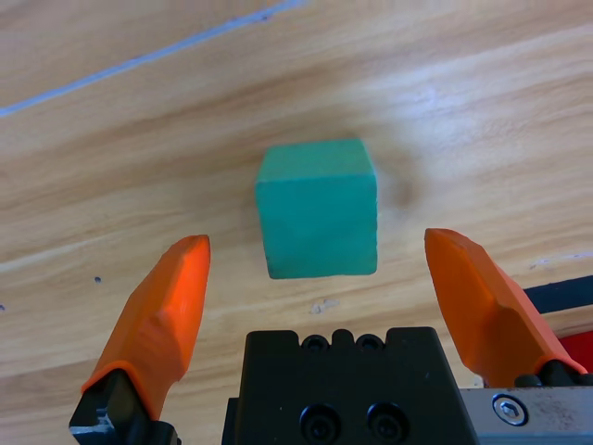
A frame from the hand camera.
Prompt: In terms of distance from the camera, by what margin does the point at (203, 135) exceed the point at (435, 244) in millimeters?
Response: 23 mm

Prompt: Does the point at (471, 420) or the point at (147, 251) sit farther from the camera?
Response: the point at (147, 251)

Prompt: What's the 3D distance the point at (147, 251) to the point at (286, 227) in millimeters?
Response: 93 mm

Prompt: I'd like to know how much farther the point at (62, 297) is than the point at (284, 239) from where the camera is. In millimeters, please.
Response: 74 mm

Prompt: If I'm looking through this camera, how far away is the point at (286, 227) in millimeters?
Response: 128 mm

Prompt: Find the distance between the point at (284, 239) and the point at (471, 420). In millimeters, please.
Response: 81 mm

